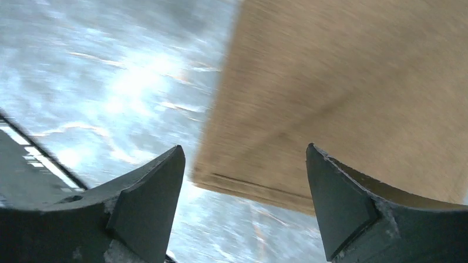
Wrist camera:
Relative to the camera, the cloth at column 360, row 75 sits at a depth of two hundred thirteen millimetres.
Centering the tool tip on the cloth calls for a sideways translation of ninety-six millimetres to the right.
